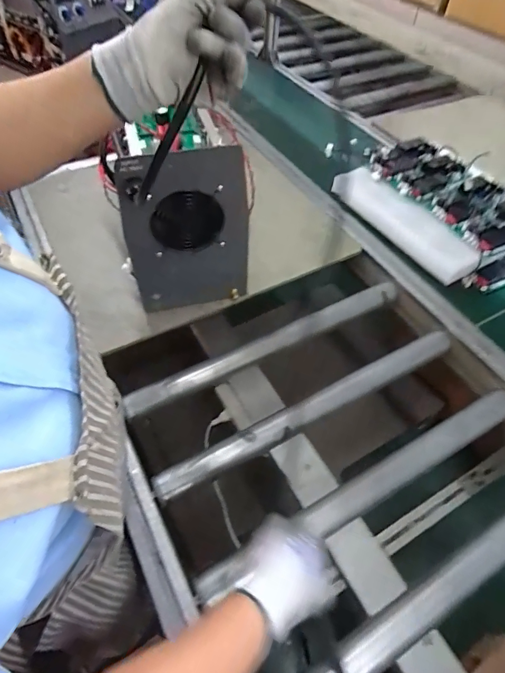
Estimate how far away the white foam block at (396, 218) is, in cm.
86.6
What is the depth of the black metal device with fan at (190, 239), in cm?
64.6
